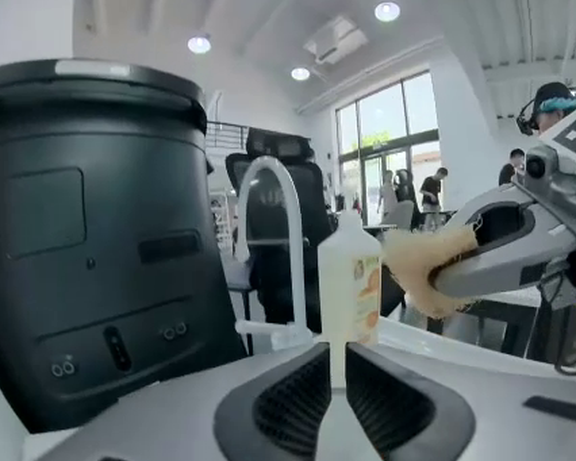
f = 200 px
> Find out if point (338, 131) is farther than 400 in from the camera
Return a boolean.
False
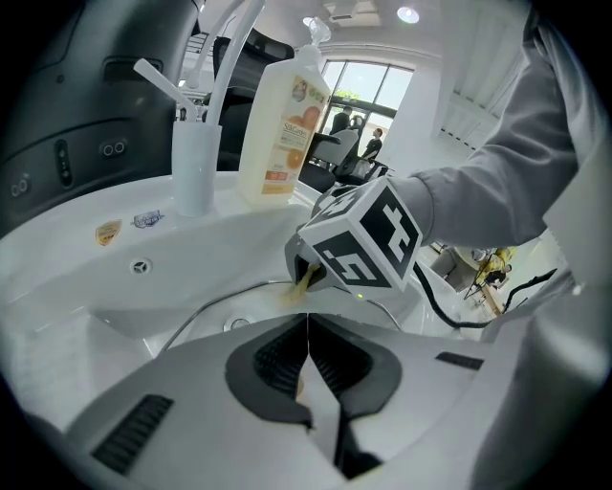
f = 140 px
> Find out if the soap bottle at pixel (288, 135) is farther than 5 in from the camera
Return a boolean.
True
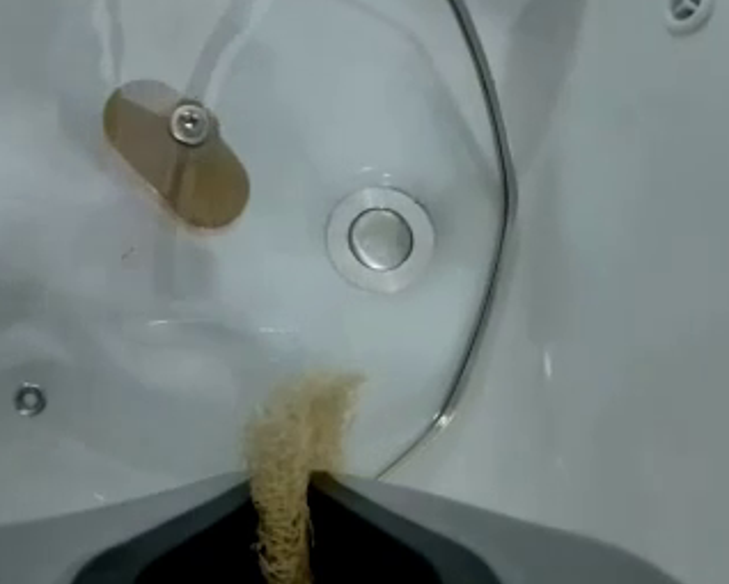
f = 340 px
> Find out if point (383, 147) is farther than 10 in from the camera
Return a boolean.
False
